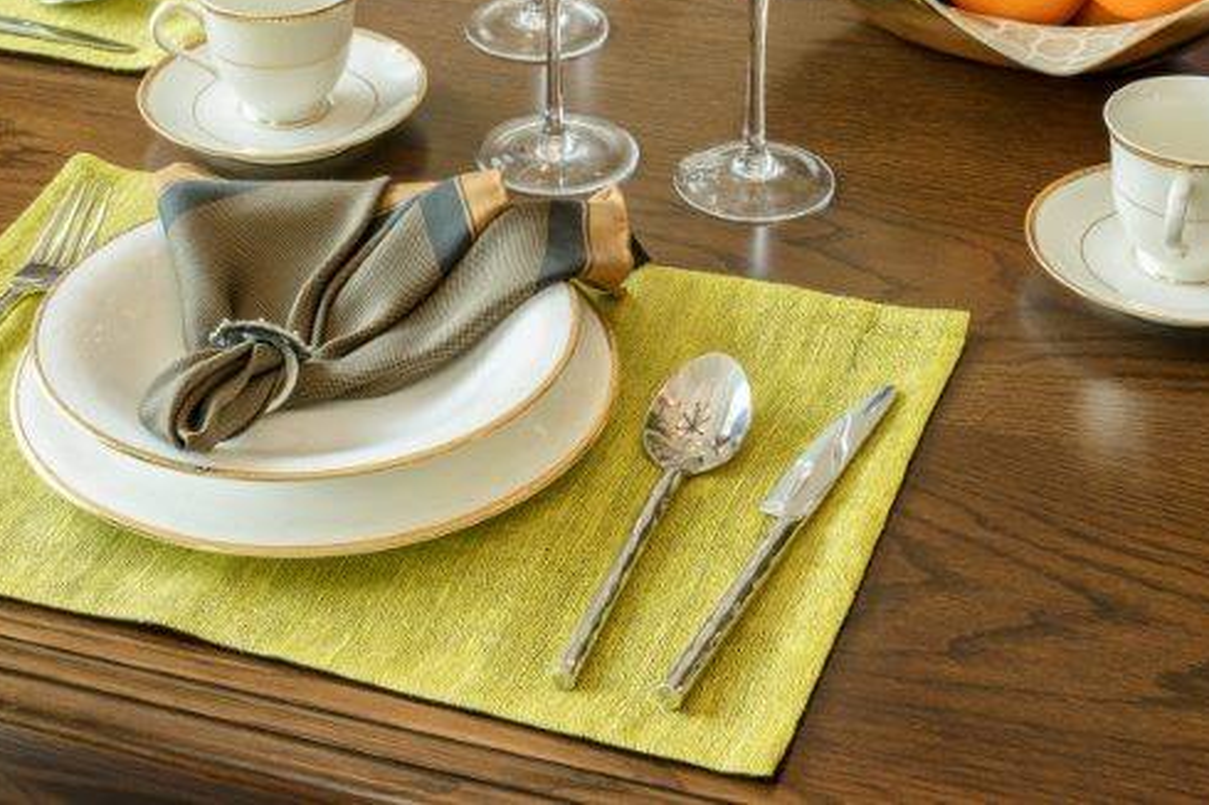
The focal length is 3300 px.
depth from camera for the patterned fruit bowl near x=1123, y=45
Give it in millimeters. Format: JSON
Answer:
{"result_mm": 1661}
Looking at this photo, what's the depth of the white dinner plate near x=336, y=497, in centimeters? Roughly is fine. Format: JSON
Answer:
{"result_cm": 139}
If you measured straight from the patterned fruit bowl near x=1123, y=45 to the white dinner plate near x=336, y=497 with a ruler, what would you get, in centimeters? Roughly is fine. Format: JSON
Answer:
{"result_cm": 51}
